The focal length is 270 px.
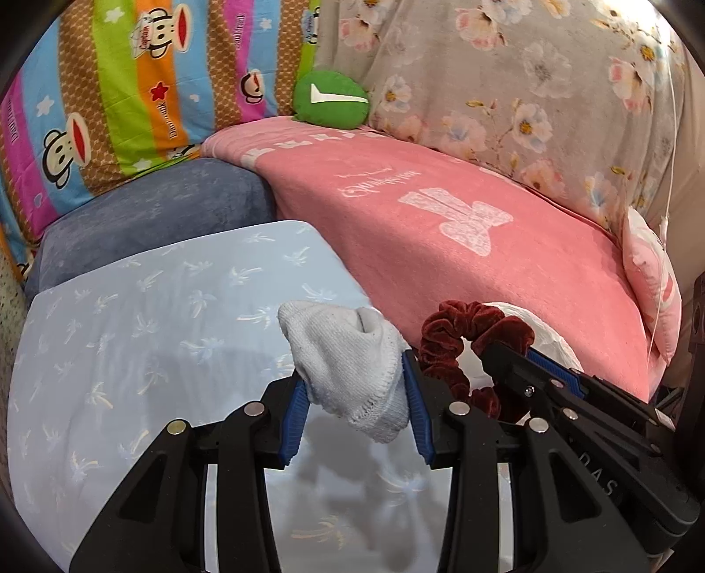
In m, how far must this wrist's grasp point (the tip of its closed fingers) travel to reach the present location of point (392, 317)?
0.438

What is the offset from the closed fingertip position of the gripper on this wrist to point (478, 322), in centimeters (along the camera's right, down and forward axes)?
(6.9, -1.5, 1.3)

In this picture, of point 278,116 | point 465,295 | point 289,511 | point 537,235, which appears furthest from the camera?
point 278,116

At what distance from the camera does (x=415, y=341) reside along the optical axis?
0.537m

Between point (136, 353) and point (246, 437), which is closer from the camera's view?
point (246, 437)

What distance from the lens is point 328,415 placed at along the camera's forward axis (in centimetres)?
25.1

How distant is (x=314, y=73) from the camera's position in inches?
37.23

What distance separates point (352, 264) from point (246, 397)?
1.287 feet

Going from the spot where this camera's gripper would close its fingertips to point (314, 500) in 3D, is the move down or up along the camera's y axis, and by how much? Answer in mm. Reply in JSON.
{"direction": "down", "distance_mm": 154}

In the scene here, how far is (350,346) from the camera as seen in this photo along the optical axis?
0.307 ft

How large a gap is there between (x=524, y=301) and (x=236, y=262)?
1.536 feet

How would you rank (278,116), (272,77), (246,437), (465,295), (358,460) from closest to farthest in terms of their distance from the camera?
(246,437) → (358,460) → (465,295) → (272,77) → (278,116)

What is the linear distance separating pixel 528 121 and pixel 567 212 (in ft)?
1.161

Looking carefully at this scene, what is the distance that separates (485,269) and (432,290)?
0.105 m

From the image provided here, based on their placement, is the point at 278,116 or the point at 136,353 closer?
the point at 136,353

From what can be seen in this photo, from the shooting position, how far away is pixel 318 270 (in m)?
0.414

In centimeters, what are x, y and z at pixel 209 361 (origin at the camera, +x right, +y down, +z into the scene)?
(-17.3, 8.4, 27.1)

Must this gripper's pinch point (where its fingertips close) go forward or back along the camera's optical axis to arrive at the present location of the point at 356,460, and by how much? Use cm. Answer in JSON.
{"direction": "forward", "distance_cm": 9.0}

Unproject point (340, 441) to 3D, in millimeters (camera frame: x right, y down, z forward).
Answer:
(-17, 148, 232)

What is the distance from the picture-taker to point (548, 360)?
0.397 feet

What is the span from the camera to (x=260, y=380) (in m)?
0.269

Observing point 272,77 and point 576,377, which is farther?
point 272,77

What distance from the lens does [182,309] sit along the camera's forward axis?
0.315 metres

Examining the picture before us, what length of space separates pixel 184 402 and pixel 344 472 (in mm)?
182

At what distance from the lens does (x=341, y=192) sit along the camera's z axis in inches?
21.29

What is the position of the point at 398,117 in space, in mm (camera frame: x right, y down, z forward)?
(171, -741, 1004)

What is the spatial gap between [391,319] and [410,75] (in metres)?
0.976
